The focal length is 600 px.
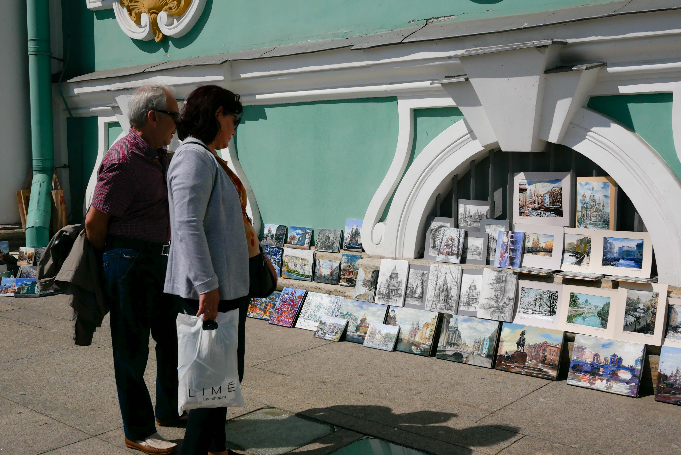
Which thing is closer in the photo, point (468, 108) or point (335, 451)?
point (335, 451)

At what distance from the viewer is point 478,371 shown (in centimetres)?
436

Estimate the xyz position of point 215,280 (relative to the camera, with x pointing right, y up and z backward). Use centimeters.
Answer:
(-52, -22, -250)

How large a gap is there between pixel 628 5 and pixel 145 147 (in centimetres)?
321

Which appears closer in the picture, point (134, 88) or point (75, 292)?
point (75, 292)

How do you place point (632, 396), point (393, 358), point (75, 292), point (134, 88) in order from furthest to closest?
1. point (134, 88)
2. point (393, 358)
3. point (632, 396)
4. point (75, 292)

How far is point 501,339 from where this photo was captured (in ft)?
14.6

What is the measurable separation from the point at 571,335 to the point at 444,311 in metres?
0.98

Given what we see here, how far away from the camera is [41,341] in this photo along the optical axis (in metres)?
5.07

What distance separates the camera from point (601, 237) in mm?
4332

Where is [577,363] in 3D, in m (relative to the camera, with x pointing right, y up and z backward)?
(1.60, -0.92, -4.08)

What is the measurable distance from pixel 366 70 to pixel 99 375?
327 cm

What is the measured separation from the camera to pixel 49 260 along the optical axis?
124 inches

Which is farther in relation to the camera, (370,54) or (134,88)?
(134,88)

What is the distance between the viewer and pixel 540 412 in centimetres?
359

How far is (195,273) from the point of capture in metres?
2.48

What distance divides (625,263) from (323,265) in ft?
8.91

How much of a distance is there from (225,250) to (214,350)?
42 centimetres

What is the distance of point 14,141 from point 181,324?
22.3 feet

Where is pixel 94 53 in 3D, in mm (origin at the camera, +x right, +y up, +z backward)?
(-3232, 2281, -7922)

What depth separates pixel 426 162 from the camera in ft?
16.8

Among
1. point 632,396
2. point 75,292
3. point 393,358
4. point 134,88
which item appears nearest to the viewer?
point 75,292

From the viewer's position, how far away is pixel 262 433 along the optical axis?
3.30 metres
